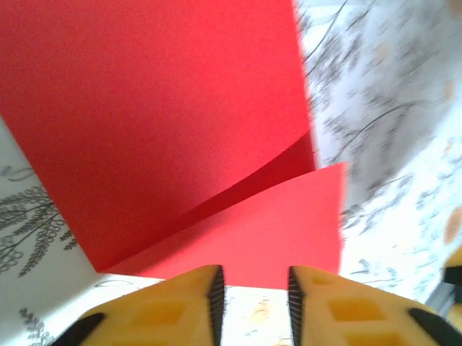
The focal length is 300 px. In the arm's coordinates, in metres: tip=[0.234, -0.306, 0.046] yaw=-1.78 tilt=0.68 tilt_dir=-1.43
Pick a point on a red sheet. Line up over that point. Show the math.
Red sheet: pixel (153, 106)
Where the gripper would land: (207, 242)
Offset right in the image ≈ -0.016 m
Offset up in the image ≈ 0.053 m
Image right, in the arm's axes = (cos(yaw), sin(yaw)) = (cos(-1.78), sin(-1.78)) = (-0.208, -0.978)
Image up, in the arm's axes = (-sin(yaw), cos(yaw)) = (0.978, -0.208)
Move = offset right * image right + offset up * image up = -0.016 * (-0.208, -0.978) + 0.053 * (0.978, -0.208) = (0.055, 0.005) m
New position = tip + move = (0.234, -0.306) + (0.055, 0.005) = (0.289, -0.301) m
Distance to move = sqrt(0.055^2 + 0.005^2) = 0.055 m
Lined up before moving (within 0.02 m)? 0.055 >= 0.02, so no
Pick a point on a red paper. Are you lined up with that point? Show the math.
Red paper: pixel (284, 226)
Where the gripper would land: (207, 242)
Offset right in the image ≈ 0.041 m
Offset up in the image ≈ -0.005 m, after correcting for the viewing angle (in raw pixels, the point is above the landing spot)
Image right, in the arm's axes = (cos(yaw), sin(yaw)) = (cos(-1.78), sin(-1.78)) = (-0.208, -0.978)
Image up, in the arm's axes = (-sin(yaw), cos(yaw)) = (0.978, -0.208)
Move = offset right * image right + offset up * image up = 0.041 * (-0.208, -0.978) + (-0.005) * (0.978, -0.208) = (-0.013, -0.039) m
New position = tip + move = (0.234, -0.306) + (-0.013, -0.039) = (0.221, -0.345) m
Distance to move = sqrt((-0.013)^2 + (-0.039)^2) = 0.041 m
Lined up (within 0.02 m)? 0.041 >= 0.02, so no
